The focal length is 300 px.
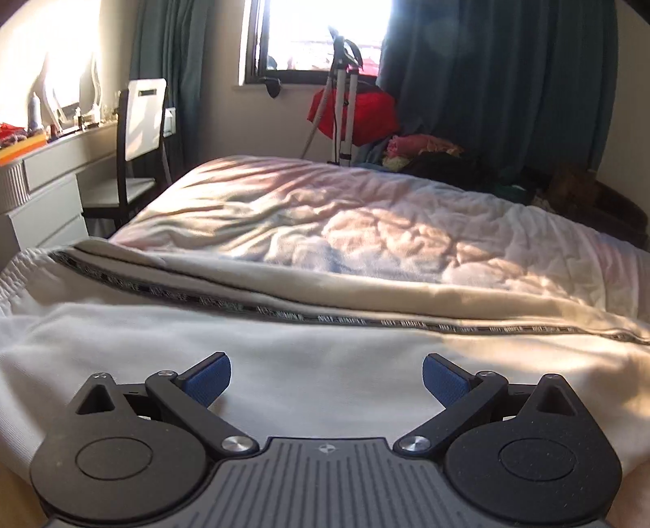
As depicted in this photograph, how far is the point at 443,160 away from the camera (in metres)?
1.09

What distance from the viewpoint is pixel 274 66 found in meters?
1.50

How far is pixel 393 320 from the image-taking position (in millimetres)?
276

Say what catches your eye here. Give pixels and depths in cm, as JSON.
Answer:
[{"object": "tripod", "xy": [341, 102], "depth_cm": 101.8}, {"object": "chair", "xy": [142, 134], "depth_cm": 105.8}, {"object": "bed", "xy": [365, 228], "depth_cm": 47.6}]

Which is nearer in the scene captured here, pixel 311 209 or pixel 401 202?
pixel 311 209

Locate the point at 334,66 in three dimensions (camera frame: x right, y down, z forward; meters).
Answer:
(0.027, -0.850, 0.967)

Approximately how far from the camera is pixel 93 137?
2.785ft

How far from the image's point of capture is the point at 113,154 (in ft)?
3.28

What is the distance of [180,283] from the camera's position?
0.878 ft

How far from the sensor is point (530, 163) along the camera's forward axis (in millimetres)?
1461

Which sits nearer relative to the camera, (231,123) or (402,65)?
(402,65)

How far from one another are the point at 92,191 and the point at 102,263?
4.612ft

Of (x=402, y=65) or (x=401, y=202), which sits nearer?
(x=401, y=202)

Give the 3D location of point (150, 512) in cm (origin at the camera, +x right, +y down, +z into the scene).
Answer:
(-3.2, 4.1, 3.5)

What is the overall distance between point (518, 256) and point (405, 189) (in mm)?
286

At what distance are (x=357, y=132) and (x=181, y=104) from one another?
1.11 metres

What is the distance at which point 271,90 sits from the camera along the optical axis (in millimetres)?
1455

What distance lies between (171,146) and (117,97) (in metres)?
0.51
